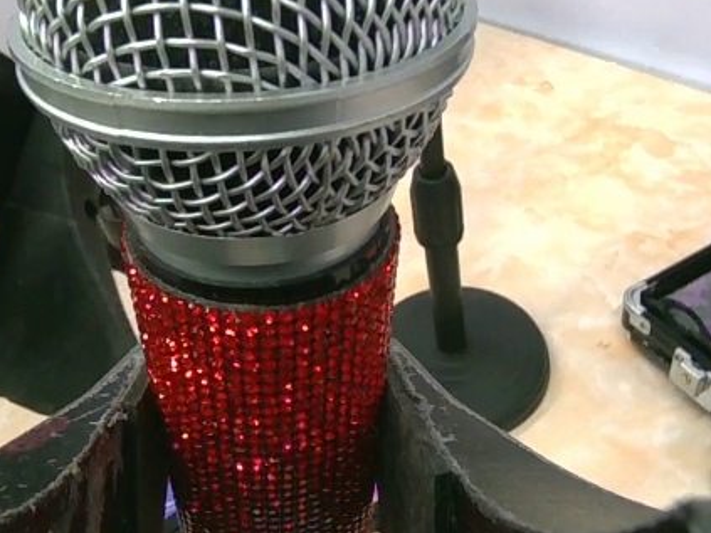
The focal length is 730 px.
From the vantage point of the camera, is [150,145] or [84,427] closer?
[150,145]

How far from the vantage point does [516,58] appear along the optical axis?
27.23 inches

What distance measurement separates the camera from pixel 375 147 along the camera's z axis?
0.240 feet

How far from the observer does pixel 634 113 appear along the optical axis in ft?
1.97

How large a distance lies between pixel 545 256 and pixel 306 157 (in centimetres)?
45.4

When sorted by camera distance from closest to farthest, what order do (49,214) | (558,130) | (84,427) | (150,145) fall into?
(150,145) < (84,427) < (49,214) < (558,130)

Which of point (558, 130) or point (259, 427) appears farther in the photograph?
point (558, 130)

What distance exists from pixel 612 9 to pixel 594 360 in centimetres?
38.0

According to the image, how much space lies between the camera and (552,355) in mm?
444

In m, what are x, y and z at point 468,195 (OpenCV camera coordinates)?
(0.085, -0.054, 0.562)

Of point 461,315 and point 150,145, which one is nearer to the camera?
point 150,145

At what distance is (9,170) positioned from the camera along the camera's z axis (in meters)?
0.22

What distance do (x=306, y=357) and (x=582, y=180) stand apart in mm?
498

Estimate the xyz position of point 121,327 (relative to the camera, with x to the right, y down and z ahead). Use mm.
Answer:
(-67, 17, 204)

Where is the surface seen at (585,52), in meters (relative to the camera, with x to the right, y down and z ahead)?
(0.216, -0.202, 0.701)

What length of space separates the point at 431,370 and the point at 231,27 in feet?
1.24

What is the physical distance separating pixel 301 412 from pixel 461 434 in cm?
2.1

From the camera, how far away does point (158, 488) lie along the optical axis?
0.388 ft

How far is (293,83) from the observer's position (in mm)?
66

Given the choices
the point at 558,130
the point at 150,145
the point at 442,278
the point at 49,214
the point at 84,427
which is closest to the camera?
the point at 150,145

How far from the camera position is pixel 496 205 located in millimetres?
548

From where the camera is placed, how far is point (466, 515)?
7.5 centimetres
